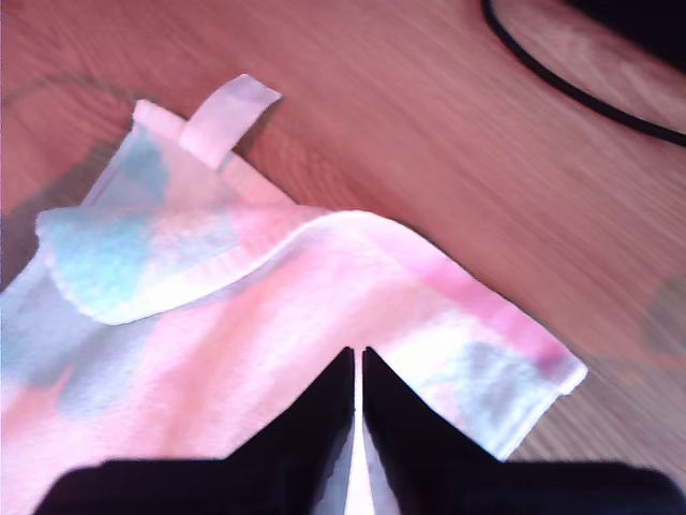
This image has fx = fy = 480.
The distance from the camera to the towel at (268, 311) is 21.2 centimeters.
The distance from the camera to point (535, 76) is 19.7 centimeters.
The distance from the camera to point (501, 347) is 17.8 centimeters.
